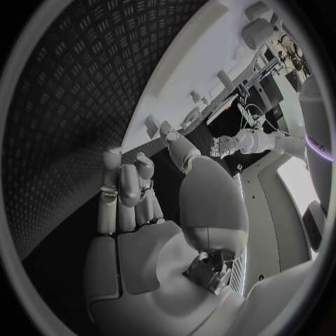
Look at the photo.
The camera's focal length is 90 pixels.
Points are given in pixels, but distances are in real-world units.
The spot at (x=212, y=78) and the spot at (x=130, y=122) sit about 16 centimeters from each other.
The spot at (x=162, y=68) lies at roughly 7 centimeters from the camera.
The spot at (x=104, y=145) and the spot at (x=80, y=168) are 5 centimeters apart.
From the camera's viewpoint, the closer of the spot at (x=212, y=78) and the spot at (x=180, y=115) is the spot at (x=212, y=78).
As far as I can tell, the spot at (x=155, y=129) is 13 centimeters from the camera.
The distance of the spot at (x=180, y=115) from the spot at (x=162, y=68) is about 17 centimeters.
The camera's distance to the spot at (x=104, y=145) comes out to 12 centimeters.
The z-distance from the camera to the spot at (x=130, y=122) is 12 centimeters.
